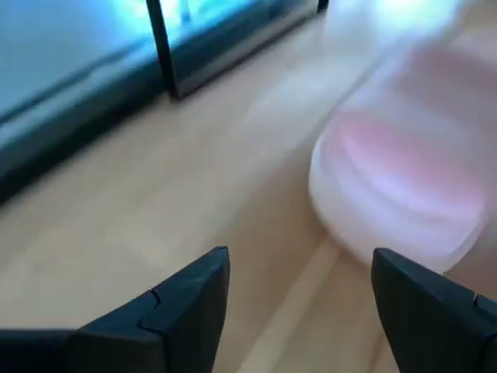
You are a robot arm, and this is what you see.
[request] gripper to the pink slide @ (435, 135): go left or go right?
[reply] Right.
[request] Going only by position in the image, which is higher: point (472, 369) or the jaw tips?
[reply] The jaw tips.
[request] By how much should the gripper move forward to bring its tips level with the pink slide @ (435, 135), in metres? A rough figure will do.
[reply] 0.08 m.
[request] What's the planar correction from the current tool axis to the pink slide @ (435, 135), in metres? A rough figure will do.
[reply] 0.07 m to the right, then 0.03 m up.
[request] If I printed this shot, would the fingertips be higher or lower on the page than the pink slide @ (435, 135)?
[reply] Lower.
